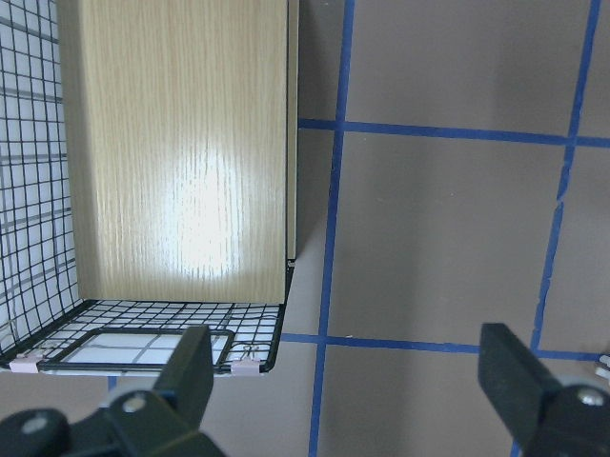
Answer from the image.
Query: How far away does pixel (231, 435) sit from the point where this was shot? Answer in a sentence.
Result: Its depth is about 0.498 metres.
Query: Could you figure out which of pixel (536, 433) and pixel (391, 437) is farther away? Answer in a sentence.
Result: Pixel (391, 437) is the farther one.
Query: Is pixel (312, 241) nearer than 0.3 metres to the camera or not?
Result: No
